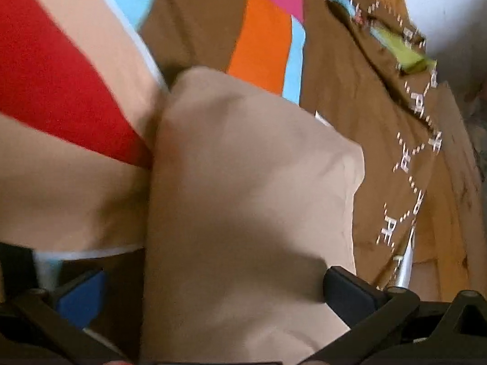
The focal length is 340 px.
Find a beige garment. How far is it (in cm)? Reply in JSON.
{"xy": [255, 185], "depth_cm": 14.8}
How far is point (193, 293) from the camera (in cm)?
13.4
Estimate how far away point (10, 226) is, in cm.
11.1
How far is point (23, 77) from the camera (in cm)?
11.1
